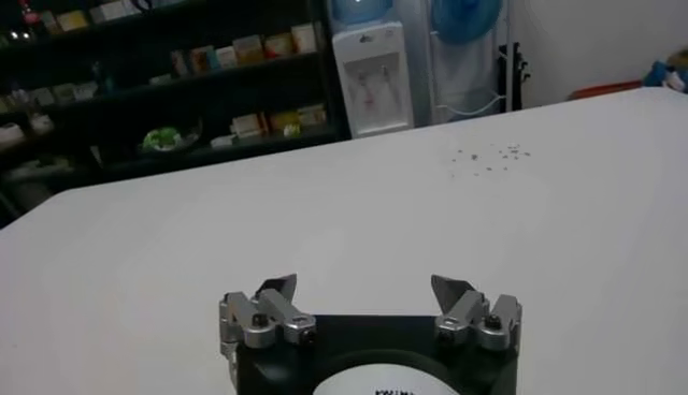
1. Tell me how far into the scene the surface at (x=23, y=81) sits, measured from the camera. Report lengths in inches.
81.3in
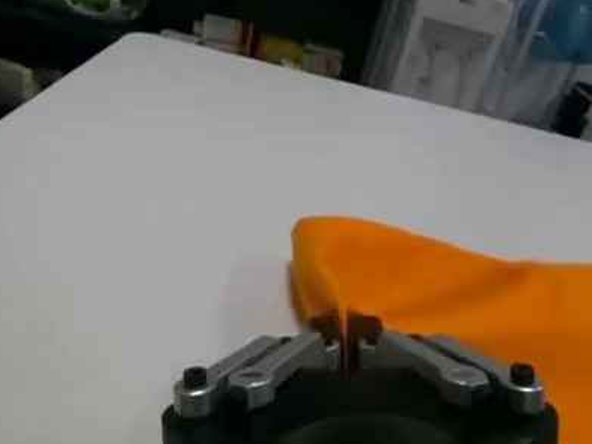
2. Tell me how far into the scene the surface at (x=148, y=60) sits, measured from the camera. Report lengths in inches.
20.9in
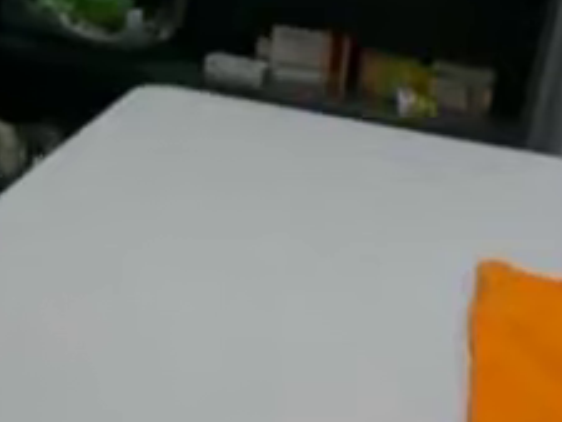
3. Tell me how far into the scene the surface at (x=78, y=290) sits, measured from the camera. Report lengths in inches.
17.2in
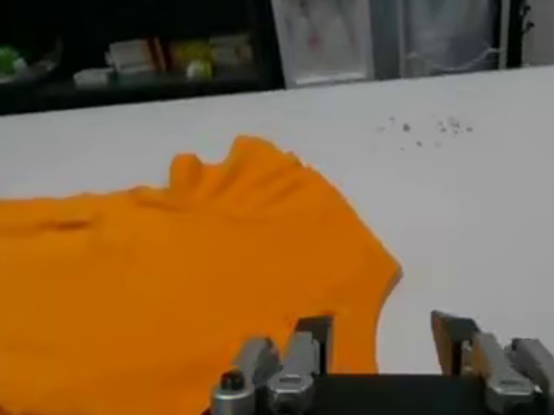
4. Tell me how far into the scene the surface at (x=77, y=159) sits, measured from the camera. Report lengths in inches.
25.0in
